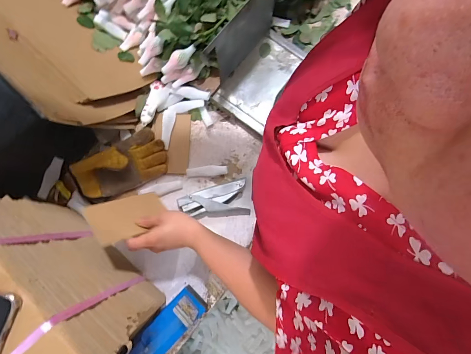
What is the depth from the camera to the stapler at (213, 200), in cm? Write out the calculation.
Edges: (176, 200), (243, 191)
Real size across the view ≈ 14.4 cm
Apparent size = √((243 − 176)² + (200 − 191)²) = 68 px
Focal length ≈ 290 px
Depth = focal length × real size ÷ apparent size = 290 × 14.4 ÷ 68 = 61.4 cm
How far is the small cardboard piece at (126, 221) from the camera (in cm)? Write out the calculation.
Edges: (90, 228), (162, 202)
Real size across the view ≈ 13.3 cm
Apparent size = √((162 − 90)² + (228 − 202)²) = 77 px
Depth = focal length × real size ÷ apparent size = 290 × 13.3 ÷ 77 = 50.1 cm
